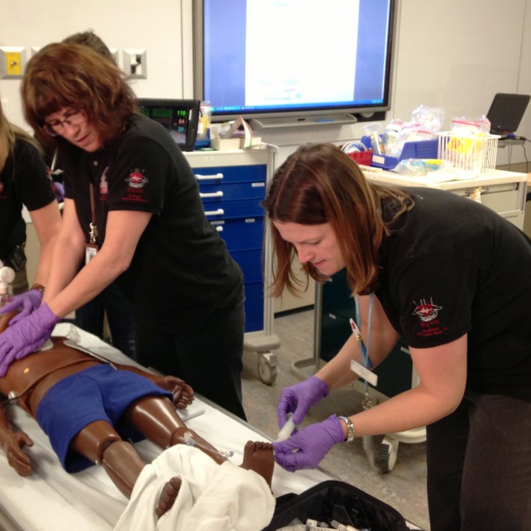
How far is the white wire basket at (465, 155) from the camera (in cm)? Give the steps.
Edge pixels: (438, 152), (497, 152)
True size ≈ 22.3 cm
Apparent size = 497 − 438 = 59 px
Focal length ≈ 660 px
Depth = focal length × true size ÷ apparent size = 660 × 22.3 ÷ 59 = 249.5 cm
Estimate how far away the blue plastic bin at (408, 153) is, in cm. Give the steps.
Edge pixels: (371, 163), (438, 146)
True size ≈ 26.9 cm
Apparent size = √((438 − 371)² + (163 − 146)²) = 69 px
Depth = focal length × true size ÷ apparent size = 660 × 26.9 ÷ 69 = 257.3 cm
